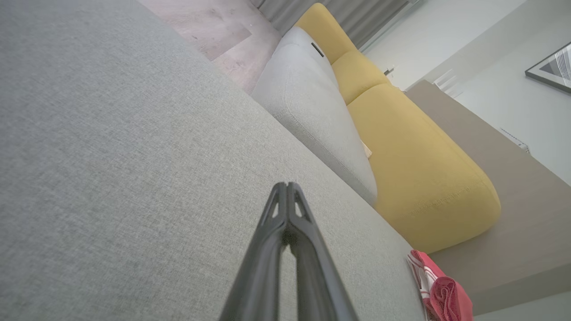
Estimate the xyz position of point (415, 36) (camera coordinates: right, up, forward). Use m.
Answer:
(1.372, 1.419, 2.238)

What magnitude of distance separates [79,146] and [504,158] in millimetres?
1367

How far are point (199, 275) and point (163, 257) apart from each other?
2.9cm

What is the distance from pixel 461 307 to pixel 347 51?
2758mm

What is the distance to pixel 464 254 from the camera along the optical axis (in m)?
0.829

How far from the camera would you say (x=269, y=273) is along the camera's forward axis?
61mm

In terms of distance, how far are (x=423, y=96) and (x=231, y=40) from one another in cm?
147.5

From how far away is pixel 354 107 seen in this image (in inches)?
61.87

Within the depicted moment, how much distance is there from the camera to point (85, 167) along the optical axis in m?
0.141

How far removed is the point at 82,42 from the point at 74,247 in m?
0.195

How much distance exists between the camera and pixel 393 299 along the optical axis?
0.340 meters

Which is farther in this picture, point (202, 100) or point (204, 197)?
point (202, 100)

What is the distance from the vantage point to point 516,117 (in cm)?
125.6

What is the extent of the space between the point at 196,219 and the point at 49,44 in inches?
7.55

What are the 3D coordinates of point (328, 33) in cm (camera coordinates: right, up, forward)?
(49.4, 159.0, 249.6)

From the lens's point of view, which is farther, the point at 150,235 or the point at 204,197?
the point at 204,197

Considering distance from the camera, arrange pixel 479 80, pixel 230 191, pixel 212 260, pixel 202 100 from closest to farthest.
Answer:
pixel 212 260
pixel 230 191
pixel 202 100
pixel 479 80

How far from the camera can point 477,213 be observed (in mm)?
739

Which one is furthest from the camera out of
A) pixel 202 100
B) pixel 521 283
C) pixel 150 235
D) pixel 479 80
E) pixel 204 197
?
pixel 479 80

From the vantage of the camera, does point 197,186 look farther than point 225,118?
No

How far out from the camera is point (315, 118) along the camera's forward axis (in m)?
0.700

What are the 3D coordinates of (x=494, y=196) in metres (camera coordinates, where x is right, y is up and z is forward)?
(0.729, -0.090, 0.732)

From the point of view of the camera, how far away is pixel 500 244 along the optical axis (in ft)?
2.514
